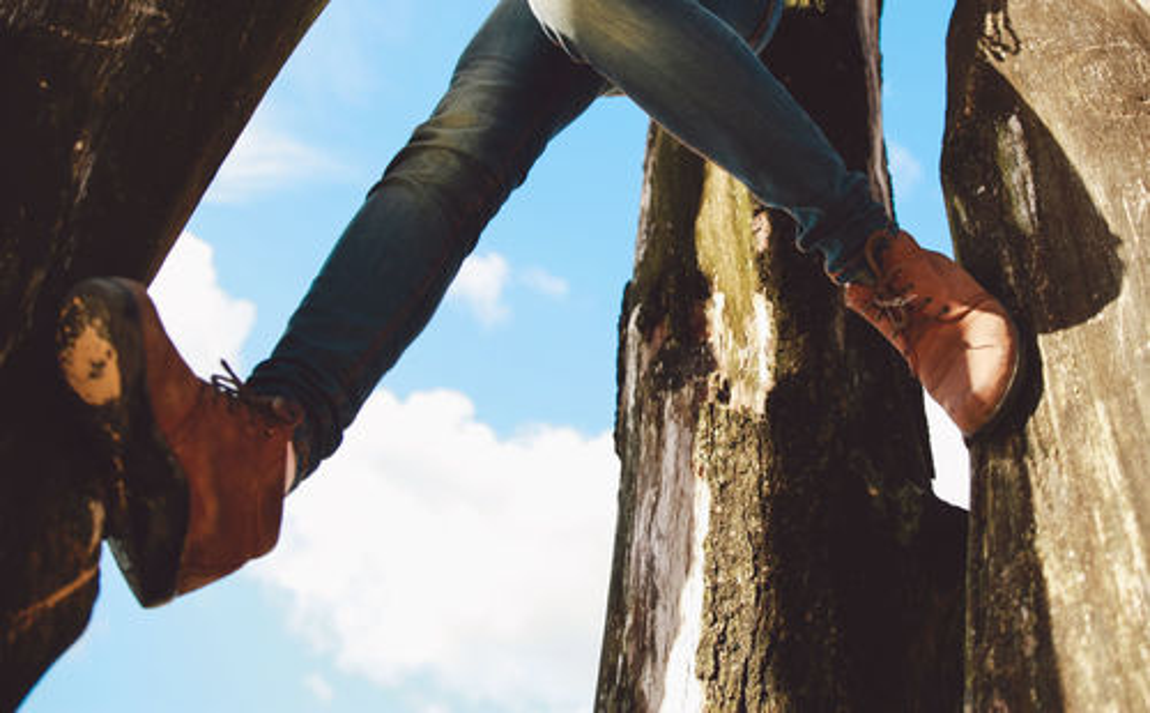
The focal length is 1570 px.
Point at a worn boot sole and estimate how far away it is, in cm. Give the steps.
Position in the image: (125, 433)
Edges: (88, 281), (164, 601)
Size in pixels = sqrt((164 - 88)^2 + (601 - 281)^2) = 329 px
True size ≈ 26.4 cm
Depth = focal length * true size / size in pixels = 1570 * 26.4 / 329 = 126.0 cm
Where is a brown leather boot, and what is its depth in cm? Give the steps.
Position in the image: (173, 445)
Edges: (93, 279), (233, 569)
Size in pixels = sqrt((233 - 93)^2 + (569 - 279)^2) = 322 px
True size ≈ 26.5 cm
Depth = focal length * true size / size in pixels = 1570 * 26.5 / 322 = 129.2 cm
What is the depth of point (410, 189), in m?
1.594
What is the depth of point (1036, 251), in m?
1.558
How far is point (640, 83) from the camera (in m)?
1.532
